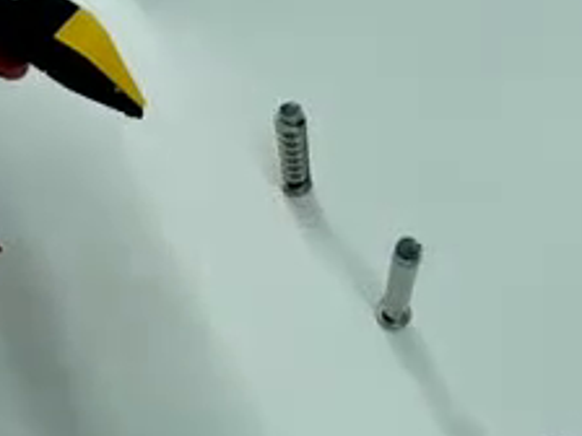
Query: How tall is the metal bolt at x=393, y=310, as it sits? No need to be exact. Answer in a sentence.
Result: Its top is 0.06 m up.
